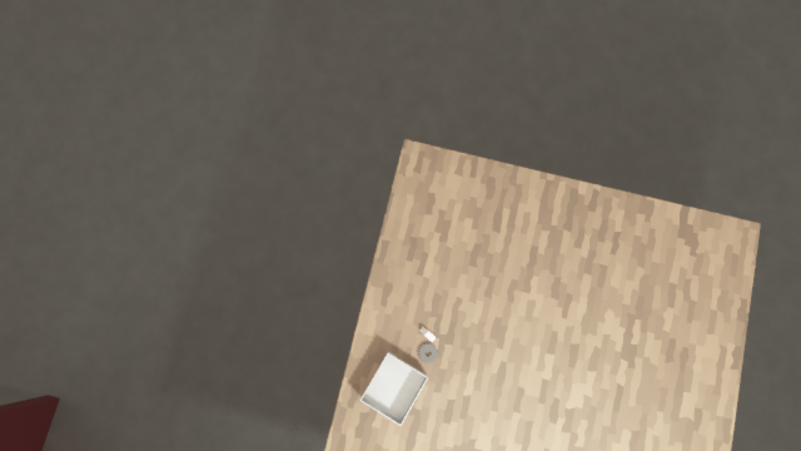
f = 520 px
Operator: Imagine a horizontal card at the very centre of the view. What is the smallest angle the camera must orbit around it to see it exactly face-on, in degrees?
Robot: 10°
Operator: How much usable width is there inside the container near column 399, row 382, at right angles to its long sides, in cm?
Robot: 9.2 centimeters
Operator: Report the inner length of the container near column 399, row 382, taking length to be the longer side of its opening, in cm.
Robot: 10.6 centimeters
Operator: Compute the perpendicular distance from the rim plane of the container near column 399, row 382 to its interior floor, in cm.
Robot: 4.3 centimeters
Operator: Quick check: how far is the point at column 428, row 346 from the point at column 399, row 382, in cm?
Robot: 9.7 centimeters
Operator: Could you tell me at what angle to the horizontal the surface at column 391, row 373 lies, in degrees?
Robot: 0°
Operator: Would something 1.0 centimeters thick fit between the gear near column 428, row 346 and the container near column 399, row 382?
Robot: Yes
